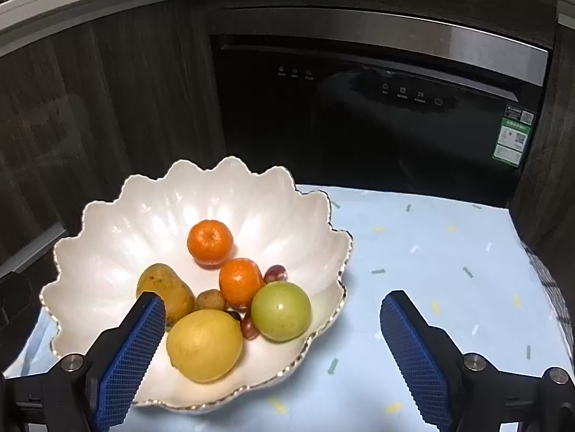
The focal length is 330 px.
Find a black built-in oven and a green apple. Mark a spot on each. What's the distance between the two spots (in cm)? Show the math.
Black built-in oven: at (374, 105), depth ≈ 47.0 cm
Green apple: at (281, 310), depth ≈ 23.9 cm
Offset in the image plane ≈ 27.8 cm
Depth offset = 47.0 − 23.9 = 23.1 cm
Straight-line distance = √(offset in the image plane² + depth offset²) = √(27.8² + 23.1²) = 36.1 cm
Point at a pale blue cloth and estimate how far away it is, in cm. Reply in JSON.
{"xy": [427, 265], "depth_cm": 31.7}
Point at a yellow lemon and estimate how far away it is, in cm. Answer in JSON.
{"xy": [205, 345], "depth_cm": 21.5}
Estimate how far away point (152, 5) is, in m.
0.495
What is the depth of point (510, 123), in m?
0.345
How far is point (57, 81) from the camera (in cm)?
41.3
